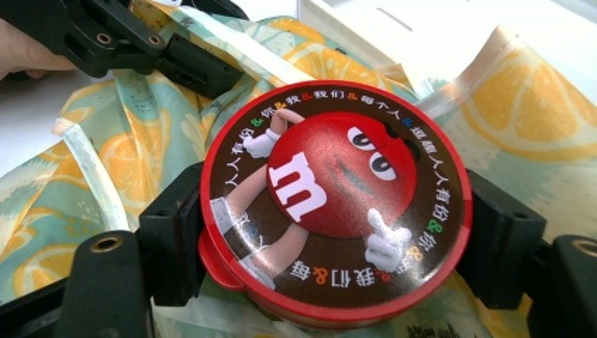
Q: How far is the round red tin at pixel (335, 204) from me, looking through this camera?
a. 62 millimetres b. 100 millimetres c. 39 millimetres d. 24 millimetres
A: a.
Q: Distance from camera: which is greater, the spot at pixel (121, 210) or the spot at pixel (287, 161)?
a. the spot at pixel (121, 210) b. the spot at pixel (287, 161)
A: a.
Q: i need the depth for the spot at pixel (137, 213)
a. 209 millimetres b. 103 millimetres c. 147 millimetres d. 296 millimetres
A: b.
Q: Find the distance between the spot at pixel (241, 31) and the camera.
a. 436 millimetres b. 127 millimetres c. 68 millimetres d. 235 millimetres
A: b.
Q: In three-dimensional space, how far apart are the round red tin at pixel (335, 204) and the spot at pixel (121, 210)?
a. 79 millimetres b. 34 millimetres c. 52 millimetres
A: a.
